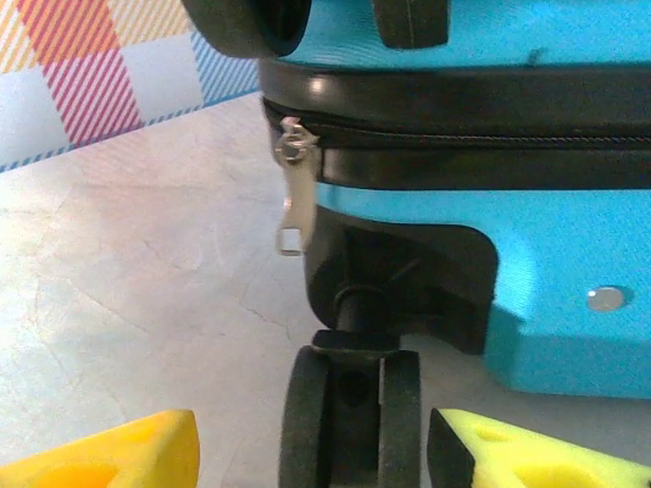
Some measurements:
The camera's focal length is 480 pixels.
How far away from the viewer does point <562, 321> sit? About 0.162 m from the camera.
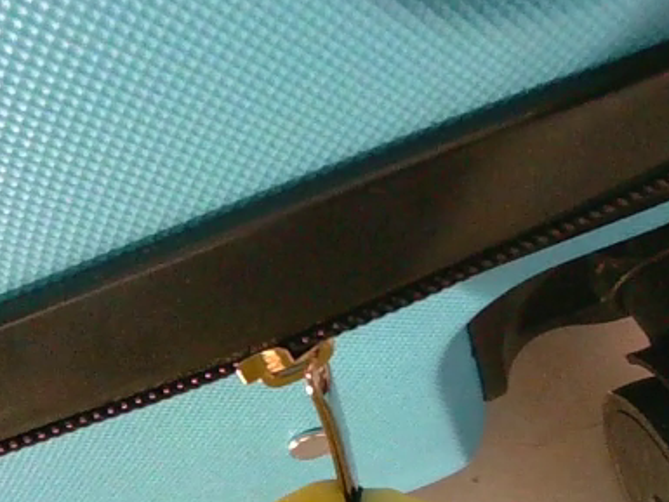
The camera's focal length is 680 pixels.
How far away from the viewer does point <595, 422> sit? About 0.177 m from the camera.
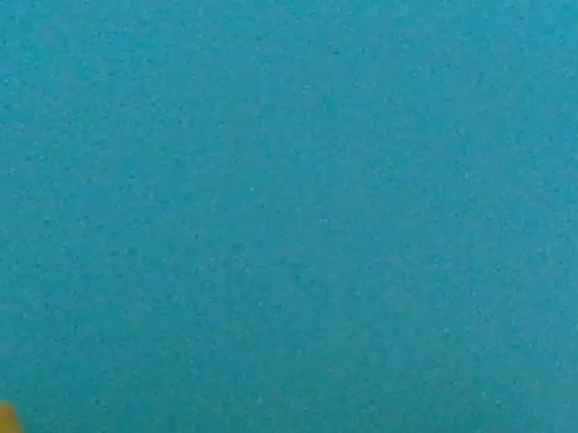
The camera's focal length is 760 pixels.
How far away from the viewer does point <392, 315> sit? About 0.116 m from the camera.
